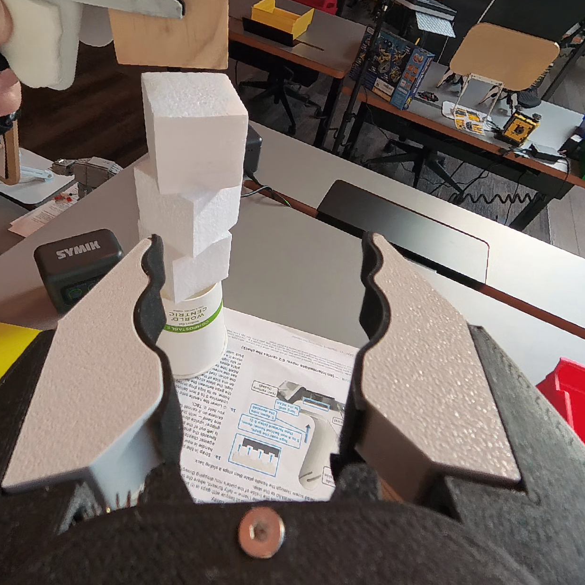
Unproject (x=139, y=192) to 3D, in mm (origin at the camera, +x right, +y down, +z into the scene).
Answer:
(-100, -66, 238)

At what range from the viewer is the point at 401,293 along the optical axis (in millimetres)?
103

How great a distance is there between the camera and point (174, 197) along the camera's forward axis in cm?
22.0

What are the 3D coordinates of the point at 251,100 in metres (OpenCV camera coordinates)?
(-0.307, -1.379, 2.605)

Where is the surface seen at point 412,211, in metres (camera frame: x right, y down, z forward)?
(0.187, -0.131, 0.611)

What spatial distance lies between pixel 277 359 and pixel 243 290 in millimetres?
93

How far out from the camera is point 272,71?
1.731 metres

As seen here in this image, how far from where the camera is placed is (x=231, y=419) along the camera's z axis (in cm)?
35.5

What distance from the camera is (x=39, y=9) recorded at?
0.443 feet

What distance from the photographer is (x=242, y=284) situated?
44.9cm

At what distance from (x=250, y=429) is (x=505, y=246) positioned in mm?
483

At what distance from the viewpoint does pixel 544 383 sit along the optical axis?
0.362m

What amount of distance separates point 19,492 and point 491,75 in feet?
6.607

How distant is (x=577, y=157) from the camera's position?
1686mm

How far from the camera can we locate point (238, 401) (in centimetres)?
36.6
